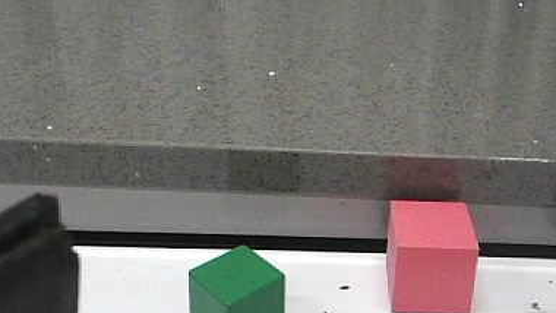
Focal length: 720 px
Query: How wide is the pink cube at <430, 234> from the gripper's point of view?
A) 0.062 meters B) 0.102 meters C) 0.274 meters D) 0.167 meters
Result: A
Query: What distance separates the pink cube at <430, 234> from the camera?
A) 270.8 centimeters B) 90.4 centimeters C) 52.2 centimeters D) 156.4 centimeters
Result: C
